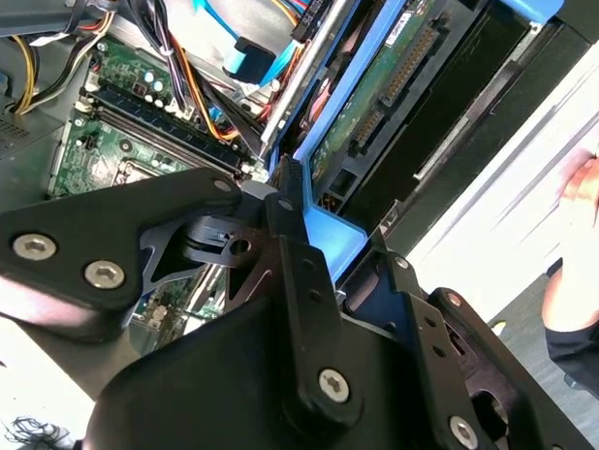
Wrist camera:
Estimate the camera's range to the surface at (x=521, y=385).
roughly 9.2 centimetres

Is the surface at (x=205, y=284) nearer to the camera than the surface at (x=48, y=219), or the other way round?
the surface at (x=48, y=219)

What distance is the surface at (x=443, y=439) from the camera at?
roughly 6.4 centimetres

What's the spatial distance between the surface at (x=410, y=259) and the surface at (x=327, y=364)?
roughly 39.0 centimetres

Could you estimate how far the surface at (x=410, y=259) is from the camera?
roughly 43.7 centimetres

What distance separates the surface at (x=521, y=385) from the surface at (x=205, y=284)?
roughly 28.9 centimetres

So how far away from us is the surface at (x=327, y=364) in this picture?
roughly 6.7 centimetres

